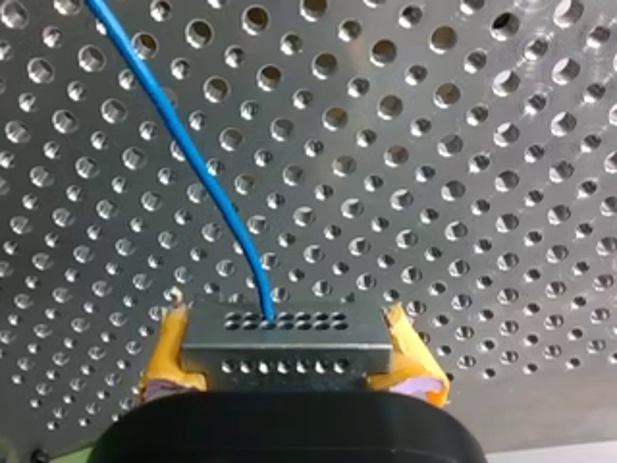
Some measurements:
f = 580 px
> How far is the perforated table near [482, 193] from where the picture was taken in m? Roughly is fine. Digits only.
0.24
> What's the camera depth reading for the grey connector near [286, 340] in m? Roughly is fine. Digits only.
0.11
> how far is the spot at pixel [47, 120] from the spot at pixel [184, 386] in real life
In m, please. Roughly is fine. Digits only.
0.15
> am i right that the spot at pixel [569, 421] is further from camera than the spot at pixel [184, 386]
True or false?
True
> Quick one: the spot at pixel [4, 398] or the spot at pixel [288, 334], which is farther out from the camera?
spot at pixel [4, 398]
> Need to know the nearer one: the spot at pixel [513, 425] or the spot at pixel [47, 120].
spot at pixel [47, 120]
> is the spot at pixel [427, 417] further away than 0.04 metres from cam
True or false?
True
